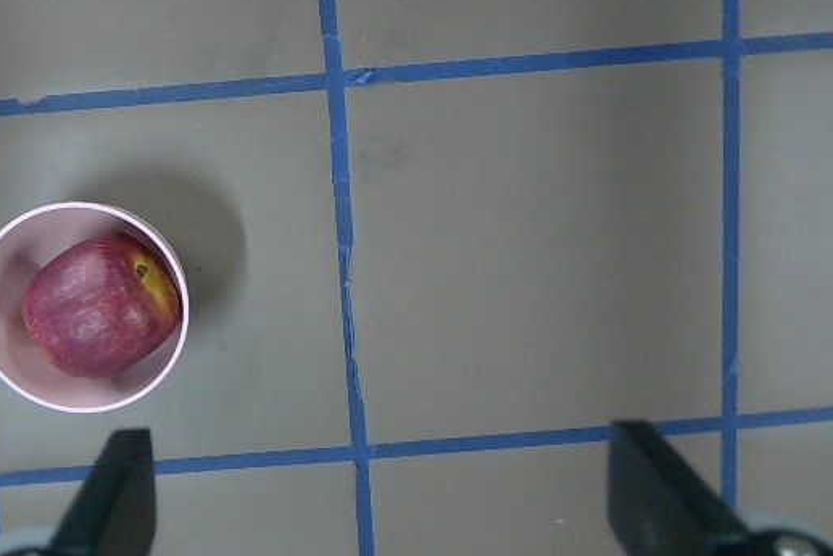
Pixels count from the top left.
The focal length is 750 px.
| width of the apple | 7.8 cm |
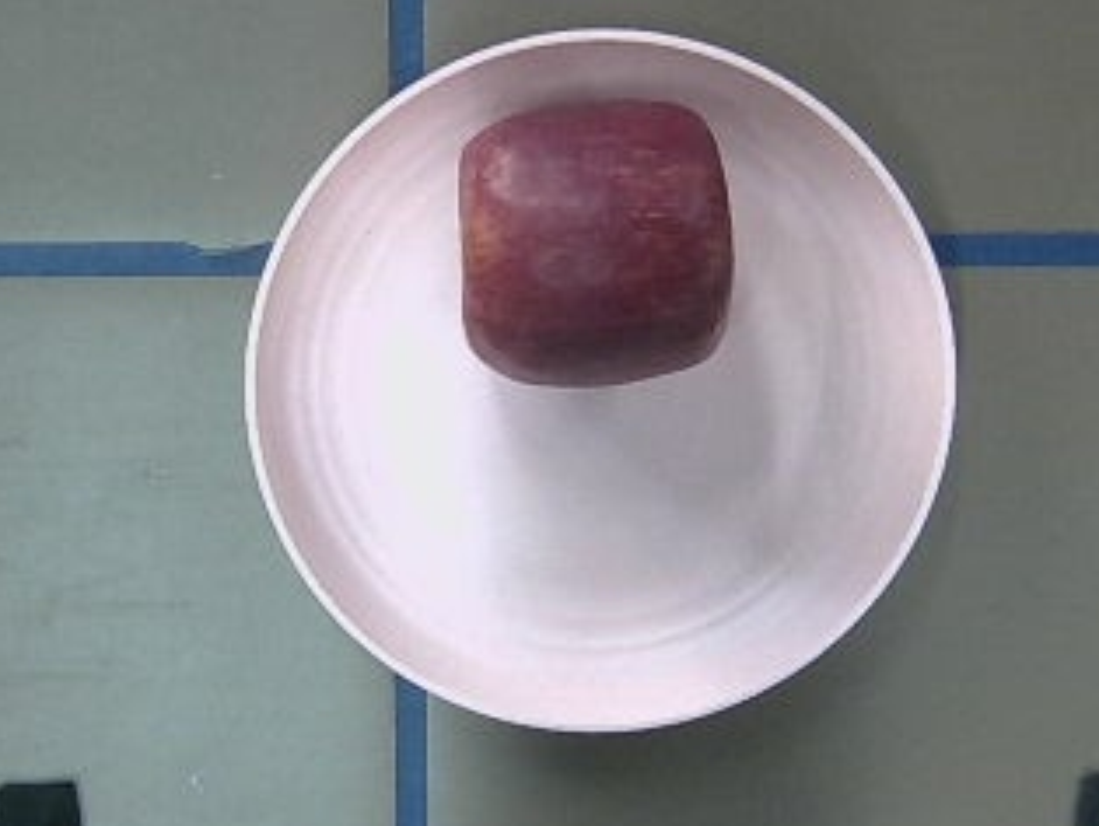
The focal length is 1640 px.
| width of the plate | 19.6 cm |
